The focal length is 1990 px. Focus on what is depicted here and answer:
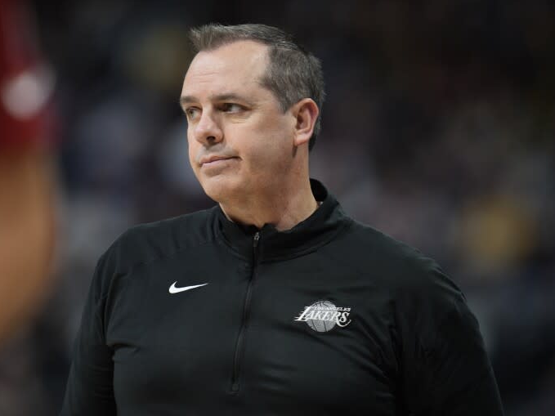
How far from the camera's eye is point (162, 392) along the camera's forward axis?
13.6 ft

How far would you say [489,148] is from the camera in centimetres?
1393

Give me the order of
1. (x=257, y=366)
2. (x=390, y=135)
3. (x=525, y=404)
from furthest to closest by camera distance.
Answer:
(x=390, y=135) > (x=525, y=404) > (x=257, y=366)

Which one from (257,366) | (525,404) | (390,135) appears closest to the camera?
(257,366)

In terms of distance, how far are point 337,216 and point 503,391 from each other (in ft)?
25.1

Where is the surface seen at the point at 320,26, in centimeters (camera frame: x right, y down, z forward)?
(34, -144, 1575)

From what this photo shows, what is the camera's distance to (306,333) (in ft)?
13.7

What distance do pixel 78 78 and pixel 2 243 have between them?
36.6 feet

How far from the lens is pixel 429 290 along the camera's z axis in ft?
14.0

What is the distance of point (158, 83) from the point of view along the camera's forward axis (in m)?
15.6

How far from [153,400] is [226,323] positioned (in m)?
0.22

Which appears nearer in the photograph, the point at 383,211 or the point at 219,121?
the point at 219,121

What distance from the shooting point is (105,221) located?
46.1 ft

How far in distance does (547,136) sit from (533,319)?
2.20 meters

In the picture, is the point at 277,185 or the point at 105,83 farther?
the point at 105,83

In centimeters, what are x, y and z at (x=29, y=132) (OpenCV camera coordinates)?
(-63, -19, 506)

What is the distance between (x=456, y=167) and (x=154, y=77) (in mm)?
2934

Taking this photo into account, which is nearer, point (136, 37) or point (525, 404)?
point (525, 404)

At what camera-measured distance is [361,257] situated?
14.4 ft

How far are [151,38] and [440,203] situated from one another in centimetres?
352

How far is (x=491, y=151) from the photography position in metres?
13.9

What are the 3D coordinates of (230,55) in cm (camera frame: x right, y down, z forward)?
(-10, -33, 434)

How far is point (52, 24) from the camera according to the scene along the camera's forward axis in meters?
16.5
